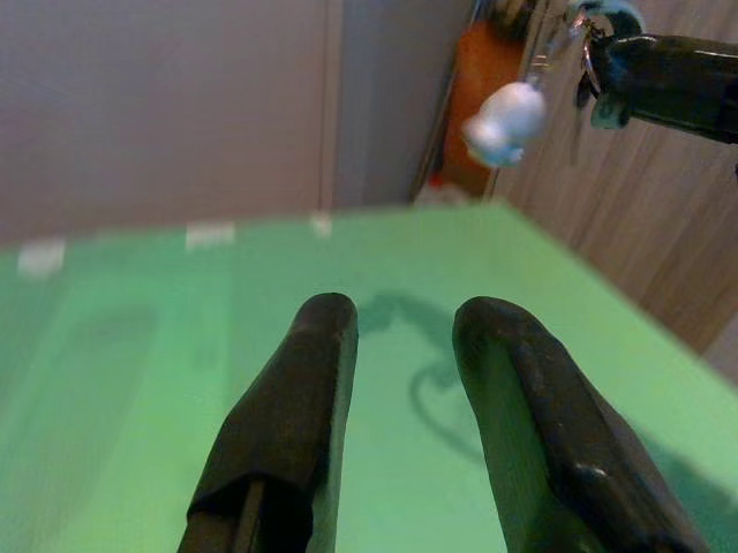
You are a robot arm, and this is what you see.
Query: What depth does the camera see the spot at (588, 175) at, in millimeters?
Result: 819 millimeters
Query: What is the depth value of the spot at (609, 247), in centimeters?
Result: 83.3 centimeters
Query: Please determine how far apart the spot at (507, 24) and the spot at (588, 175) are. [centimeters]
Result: 33.7 centimeters
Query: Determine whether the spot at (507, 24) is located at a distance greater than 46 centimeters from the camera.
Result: yes
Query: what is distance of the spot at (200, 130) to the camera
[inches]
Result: 33.0 inches
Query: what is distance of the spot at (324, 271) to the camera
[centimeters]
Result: 43.9 centimeters
